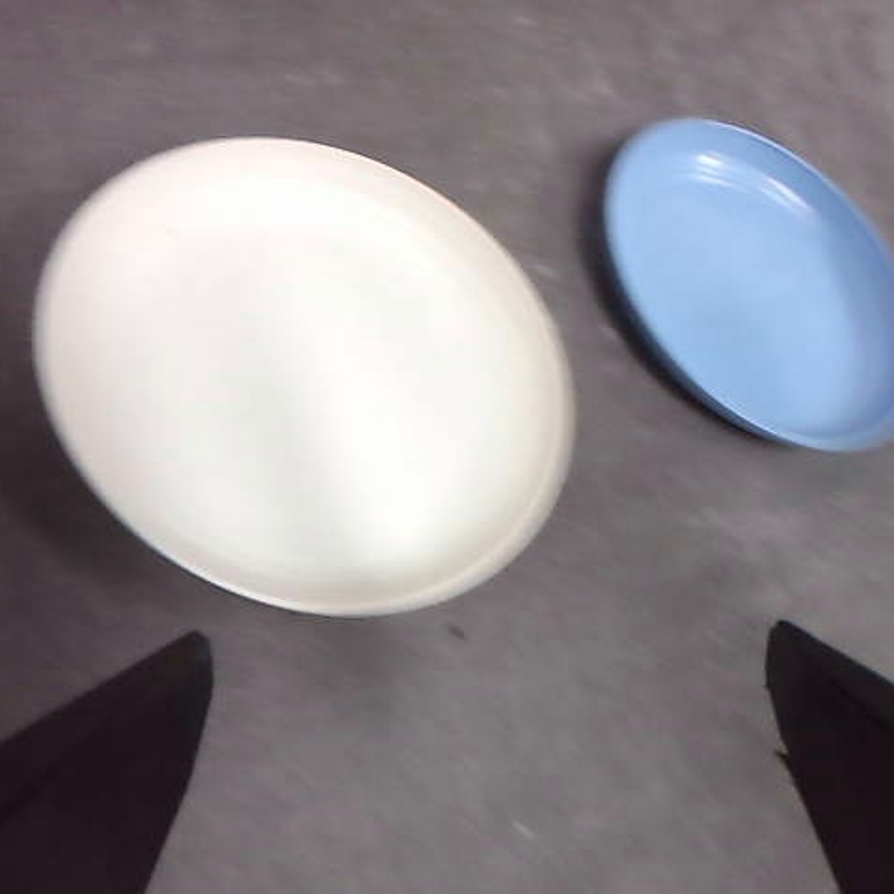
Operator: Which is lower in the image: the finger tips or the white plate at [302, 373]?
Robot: The finger tips.
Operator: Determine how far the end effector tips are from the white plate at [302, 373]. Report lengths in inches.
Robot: 9.6 inches.
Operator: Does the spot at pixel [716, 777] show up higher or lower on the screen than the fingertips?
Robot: Lower.
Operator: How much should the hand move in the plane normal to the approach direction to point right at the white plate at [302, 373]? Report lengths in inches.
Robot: 3.1 inches to the left; 0.8 inches down.
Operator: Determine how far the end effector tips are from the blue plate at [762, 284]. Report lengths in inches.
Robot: 16.2 inches.
